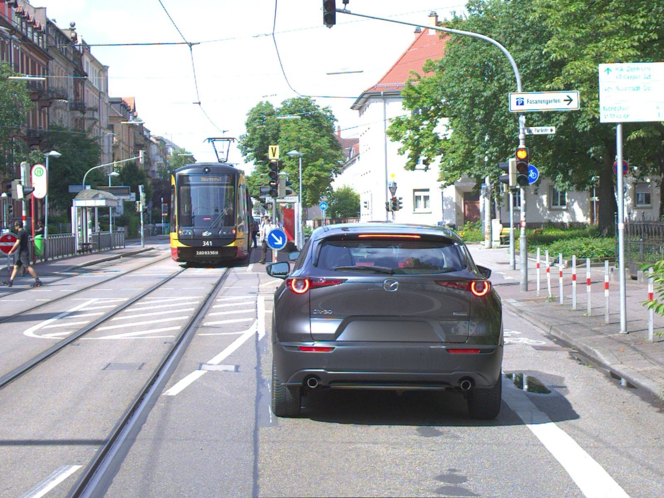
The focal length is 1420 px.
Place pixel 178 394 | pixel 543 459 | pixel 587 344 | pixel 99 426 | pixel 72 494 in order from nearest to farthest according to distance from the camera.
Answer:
pixel 72 494, pixel 543 459, pixel 99 426, pixel 178 394, pixel 587 344

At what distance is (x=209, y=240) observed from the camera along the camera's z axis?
153 feet

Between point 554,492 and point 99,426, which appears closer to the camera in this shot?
point 554,492

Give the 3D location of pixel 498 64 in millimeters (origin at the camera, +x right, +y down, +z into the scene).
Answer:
(5900, -6495, 50282)

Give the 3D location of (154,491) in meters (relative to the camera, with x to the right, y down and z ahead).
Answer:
(-0.99, 1.35, 7.97)

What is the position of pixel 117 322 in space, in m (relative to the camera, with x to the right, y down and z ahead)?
(-3.20, 1.09, 21.26)

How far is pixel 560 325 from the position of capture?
20.9 metres

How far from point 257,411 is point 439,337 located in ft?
6.01

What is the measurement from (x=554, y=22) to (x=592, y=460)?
3937 centimetres

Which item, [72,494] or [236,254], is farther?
[236,254]

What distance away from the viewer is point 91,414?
36.7 feet

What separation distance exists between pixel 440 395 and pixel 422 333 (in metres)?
0.47

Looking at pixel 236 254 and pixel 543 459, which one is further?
pixel 236 254

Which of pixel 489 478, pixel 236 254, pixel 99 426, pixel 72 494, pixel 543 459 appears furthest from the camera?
pixel 236 254

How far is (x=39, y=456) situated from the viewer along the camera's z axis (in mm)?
9276

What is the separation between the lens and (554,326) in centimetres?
2135

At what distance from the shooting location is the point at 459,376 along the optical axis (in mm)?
10429

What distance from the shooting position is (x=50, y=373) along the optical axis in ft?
46.8

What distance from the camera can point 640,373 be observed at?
50.1 ft

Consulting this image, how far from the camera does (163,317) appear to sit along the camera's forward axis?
2204 cm

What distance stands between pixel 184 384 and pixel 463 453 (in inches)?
164

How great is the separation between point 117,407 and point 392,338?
2.50m

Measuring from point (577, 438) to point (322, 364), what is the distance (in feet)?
6.45
